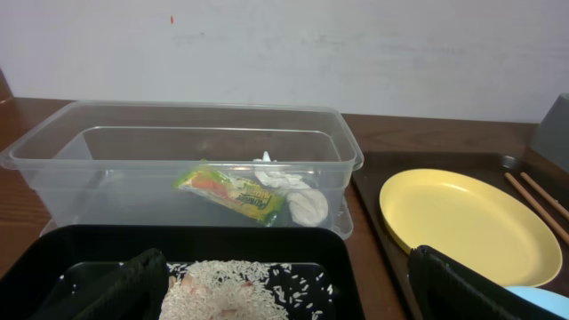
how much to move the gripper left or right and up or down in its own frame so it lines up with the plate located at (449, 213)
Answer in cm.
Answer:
right: 20.2, then down: 14.4
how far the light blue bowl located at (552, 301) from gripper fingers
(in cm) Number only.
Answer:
24.7
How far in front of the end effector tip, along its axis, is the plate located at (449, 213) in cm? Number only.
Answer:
22.0
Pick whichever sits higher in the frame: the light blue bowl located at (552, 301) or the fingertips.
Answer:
the fingertips
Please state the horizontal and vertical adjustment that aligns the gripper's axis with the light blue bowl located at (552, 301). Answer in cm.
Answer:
right: 20.2, then down: 11.9
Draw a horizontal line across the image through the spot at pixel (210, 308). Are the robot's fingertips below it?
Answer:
no
